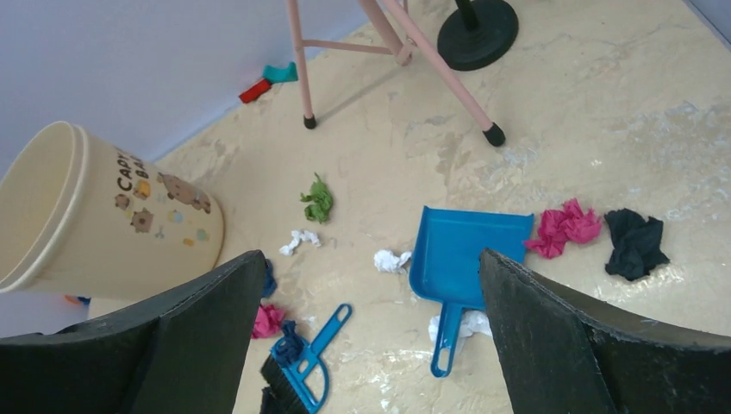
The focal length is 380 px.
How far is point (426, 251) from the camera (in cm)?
44.3
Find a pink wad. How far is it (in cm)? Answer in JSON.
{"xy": [567, 224], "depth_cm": 36.1}
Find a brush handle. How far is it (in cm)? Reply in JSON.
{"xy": [341, 315], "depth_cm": 47.7}
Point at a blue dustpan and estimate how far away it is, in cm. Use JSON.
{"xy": [458, 233], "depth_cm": 43.2}
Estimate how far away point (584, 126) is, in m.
0.40
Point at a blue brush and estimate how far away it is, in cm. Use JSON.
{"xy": [288, 368], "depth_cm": 48.5}
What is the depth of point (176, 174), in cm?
78.1
